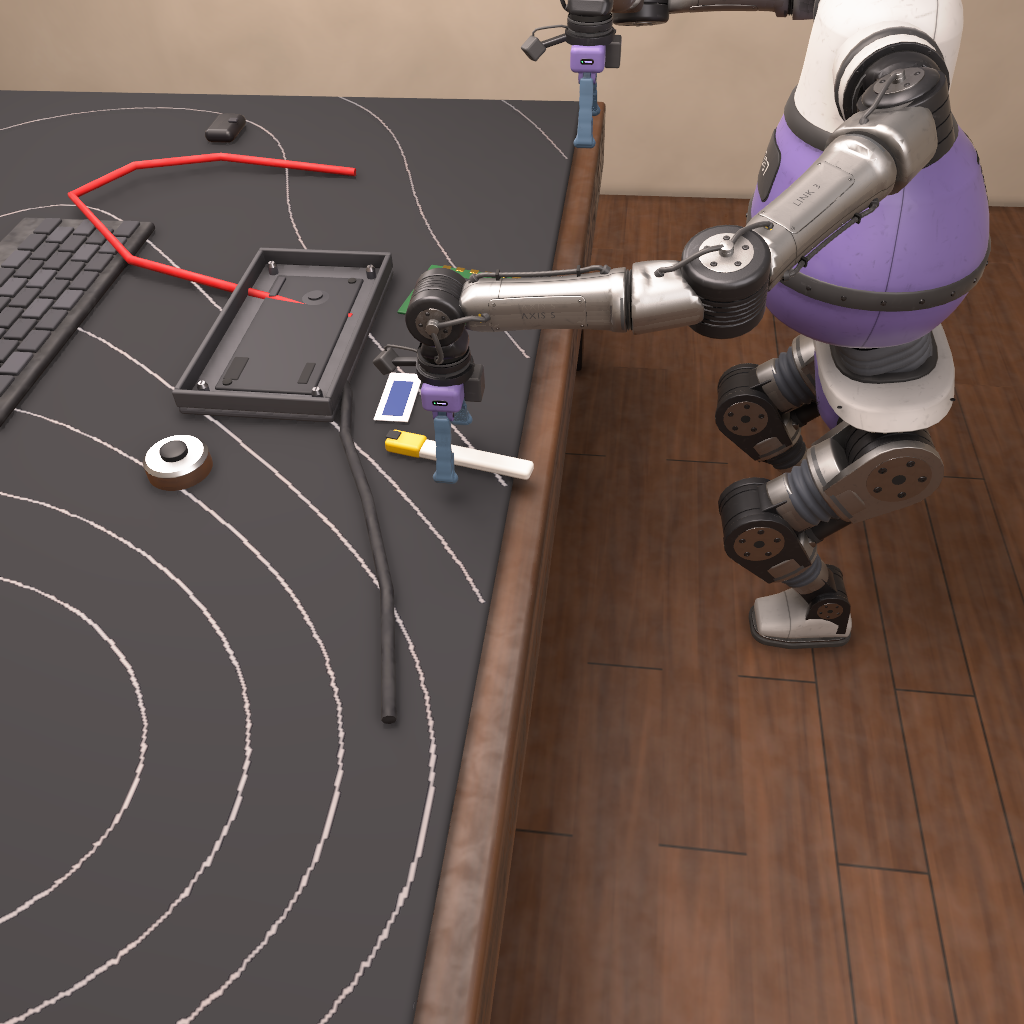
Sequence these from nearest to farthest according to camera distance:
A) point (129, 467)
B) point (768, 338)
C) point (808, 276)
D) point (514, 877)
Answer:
point (129, 467) → point (808, 276) → point (514, 877) → point (768, 338)

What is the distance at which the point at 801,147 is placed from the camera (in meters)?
1.342

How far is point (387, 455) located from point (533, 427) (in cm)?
21.4

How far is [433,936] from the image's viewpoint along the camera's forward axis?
2.791 feet

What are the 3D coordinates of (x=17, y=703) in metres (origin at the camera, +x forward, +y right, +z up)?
(1.018, -0.533, -0.207)

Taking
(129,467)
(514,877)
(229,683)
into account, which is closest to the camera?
(229,683)

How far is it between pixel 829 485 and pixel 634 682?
55.9 centimetres

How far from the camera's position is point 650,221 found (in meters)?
3.167

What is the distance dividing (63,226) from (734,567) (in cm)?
150.3

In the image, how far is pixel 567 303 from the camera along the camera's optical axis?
1.031 metres

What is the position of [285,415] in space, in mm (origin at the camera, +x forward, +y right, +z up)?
(1334, -320, 136)

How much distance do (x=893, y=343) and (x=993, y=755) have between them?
2.689ft

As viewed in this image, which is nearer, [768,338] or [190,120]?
[190,120]

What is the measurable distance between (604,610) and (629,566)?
138 mm

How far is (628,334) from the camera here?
2.712 metres

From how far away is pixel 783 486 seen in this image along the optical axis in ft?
5.444

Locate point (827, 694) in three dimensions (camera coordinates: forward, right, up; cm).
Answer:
(184.0, 61.5, -35.6)

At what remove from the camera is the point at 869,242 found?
4.318 feet

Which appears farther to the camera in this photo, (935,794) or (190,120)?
(190,120)

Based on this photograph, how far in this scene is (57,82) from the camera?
128.98 inches

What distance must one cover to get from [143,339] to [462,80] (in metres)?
2.008

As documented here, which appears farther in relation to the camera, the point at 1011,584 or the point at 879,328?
the point at 1011,584

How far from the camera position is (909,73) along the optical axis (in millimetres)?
1095
